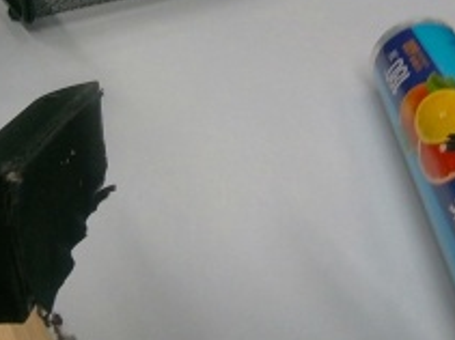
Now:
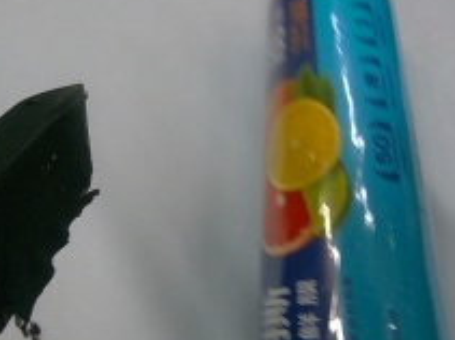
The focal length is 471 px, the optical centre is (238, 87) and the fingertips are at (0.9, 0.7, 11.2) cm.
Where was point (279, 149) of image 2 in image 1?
[428, 122]
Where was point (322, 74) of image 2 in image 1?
[446, 75]
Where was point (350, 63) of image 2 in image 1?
out of view
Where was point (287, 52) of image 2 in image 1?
[410, 71]
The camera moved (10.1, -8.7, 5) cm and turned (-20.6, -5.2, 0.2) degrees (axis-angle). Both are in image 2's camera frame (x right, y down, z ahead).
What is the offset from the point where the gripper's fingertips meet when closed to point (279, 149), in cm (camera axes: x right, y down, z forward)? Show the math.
Match in image 1: (428, 122)
Lens distortion: small
Corrected for the turn = (428, 122) rotated by (20.6, 5.2, -0.2) degrees = (489, -54)
Shift in x = 489 - 279 = 210 px
Pixels from centre = 489 - 238 = 251 px
Depth = (focal length * move right - pixels from centre * move ahead) / shift = (471 * 10.1 - 251 * 5) / 210 = (4757.1 - 1255) / 210 = 3502.1 / 210 = 16.7 cm
Right of the camera = (x - centre x) * depth / focal length = (279 - 238) * 16.7 / 471 = 1.5 cm
Down from the camera = (y - centre y) * depth / focal length = (149 - 87) * 16.7 / 471 = 2.2 cm
From the fingertips = (right, down, depth) - fingertips = (1.5, 2.2, 16.7) - (0.9, 0.7, 11.2) = (0.6, 1.5, 5.5) cm
Between the fingers? no
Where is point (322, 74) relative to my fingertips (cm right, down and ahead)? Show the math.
Match in image 1: (446, 75)
Lens distortion: small
Corrected for the turn = (446, 75) rotated by (20.6, 5.2, -0.2) degrees = (519, -110)
Shift in x = 519 - 322 = 197 px
Pixels from centre = 519 - 238 = 281 px
Depth = (focal length * move right - pixels from centre * move ahead) / shift = (471 * 10.1 - 281 * 5) / 197 = (4757.1 - 1405) / 197 = 3352.1 / 197 = 17.0 cm
Right of the camera = (x - centre x) * depth / focal length = (322 - 238) * 17.0 / 471 = 3.0 cm
Down from the camera = (y - centre y) * depth / focal length = (74 - 87) * 17.0 / 471 = -0.5 cm
From the fingertips = (right, down, depth) - fingertips = (3.0, -0.5, 17.0) - (0.9, 0.7, 11.2) = (2.1, -1.2, 5.8) cm
Between the fingers? no
